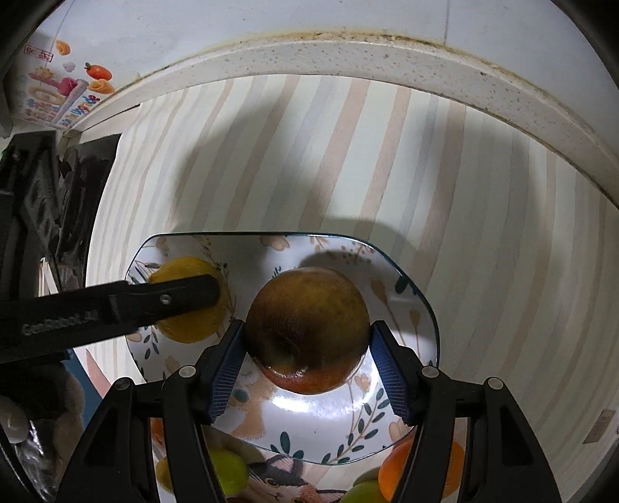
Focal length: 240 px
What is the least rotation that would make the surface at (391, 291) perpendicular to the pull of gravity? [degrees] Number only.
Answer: 41
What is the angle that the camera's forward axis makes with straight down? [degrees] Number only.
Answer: 18
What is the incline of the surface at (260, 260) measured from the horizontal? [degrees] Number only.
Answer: 35
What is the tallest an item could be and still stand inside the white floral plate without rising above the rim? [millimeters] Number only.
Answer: 22
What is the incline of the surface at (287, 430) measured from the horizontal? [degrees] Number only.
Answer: 36
